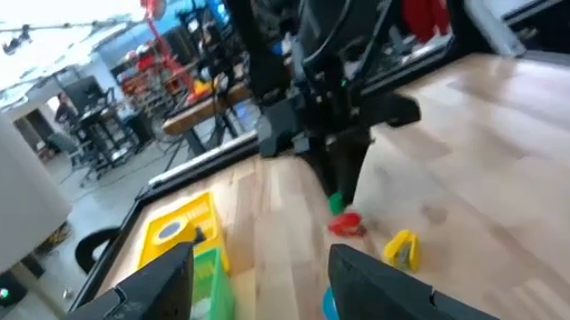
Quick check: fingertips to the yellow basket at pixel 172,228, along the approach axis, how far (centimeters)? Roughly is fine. 37 cm
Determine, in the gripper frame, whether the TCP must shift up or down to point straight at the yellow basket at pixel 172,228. down
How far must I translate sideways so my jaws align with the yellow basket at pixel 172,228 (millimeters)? left by 101 mm
